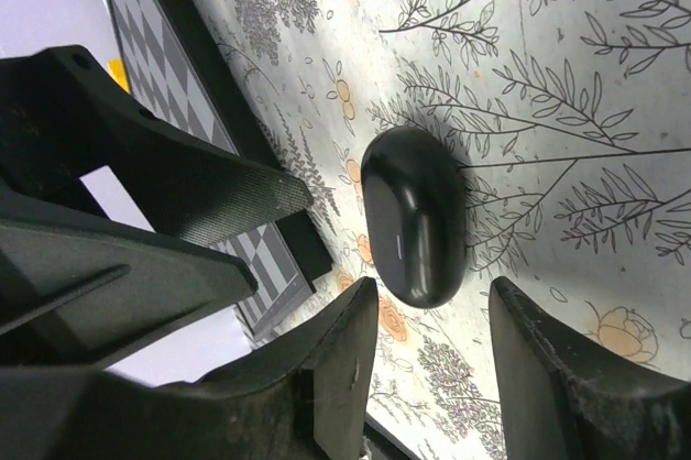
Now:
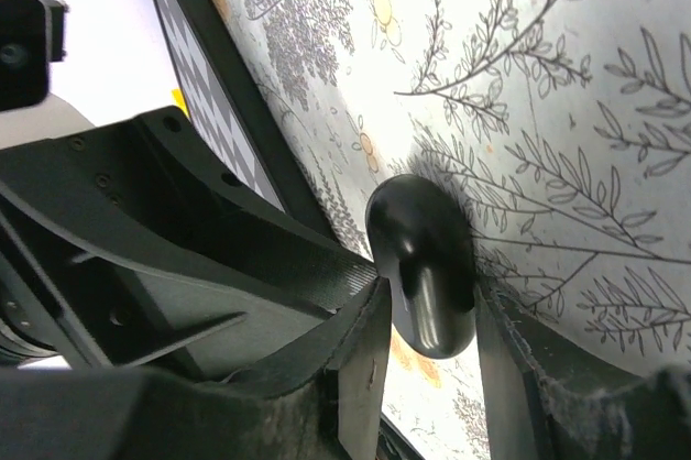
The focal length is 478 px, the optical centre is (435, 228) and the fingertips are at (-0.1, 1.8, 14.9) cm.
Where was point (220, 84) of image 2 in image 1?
[179, 41]
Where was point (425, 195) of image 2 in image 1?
[420, 140]
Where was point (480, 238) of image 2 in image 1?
[462, 168]
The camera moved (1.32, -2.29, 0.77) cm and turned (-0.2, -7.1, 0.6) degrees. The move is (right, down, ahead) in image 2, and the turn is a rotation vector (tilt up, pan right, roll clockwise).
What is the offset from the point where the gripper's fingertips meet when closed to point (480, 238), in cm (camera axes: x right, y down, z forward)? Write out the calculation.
Match in image 1: (462, 168)
Lens distortion: small
With the camera's turn undone = (462, 168) rotated by (0.2, 7.1, -0.6) degrees = (522, 165)
Parallax in y = 165 - 238 = -73 px
Pixels from centre = 165 - 228 = -63 px
Depth = (focal length * move down - pixels from centre * move ahead) / parallax = (478 * (-2.29) - (-63) * 0.77) / (-73) = (-1094.62 - (-48.51)) / (-73) = -1046.11 / (-73) = 14.3 cm
Right of the camera = (x - centre x) * depth / focal length = (480 - 435) * 14.3 / 478 = 1.3 cm
Down from the camera = (y - centre y) * depth / focal length = (238 - 228) * 14.3 / 478 = 0.3 cm
Offset = (right, down, depth) - fingertips = (1.3, 0.3, 14.3) - (-0.1, 1.8, 14.9) = (1.4, -1.5, -0.6) cm
Between the fingers? maybe
